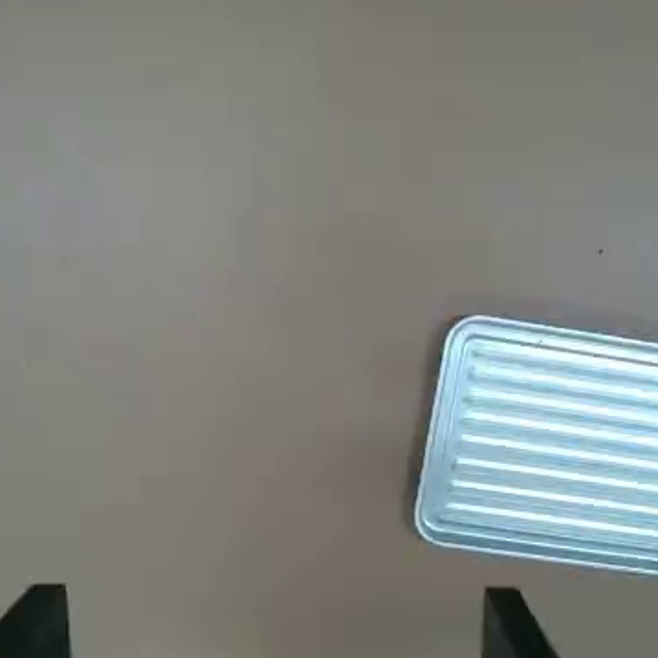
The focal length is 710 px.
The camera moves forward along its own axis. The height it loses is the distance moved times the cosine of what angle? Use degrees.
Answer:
5°.
